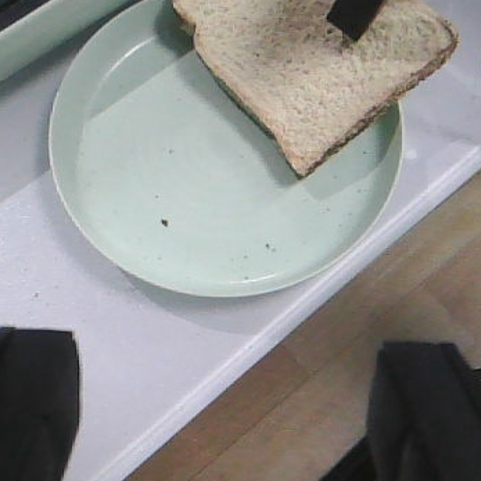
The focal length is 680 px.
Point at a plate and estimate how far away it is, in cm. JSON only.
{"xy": [172, 182], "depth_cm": 36.4}
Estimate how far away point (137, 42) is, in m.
0.39
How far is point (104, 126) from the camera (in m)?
0.38
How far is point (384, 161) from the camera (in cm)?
36.2
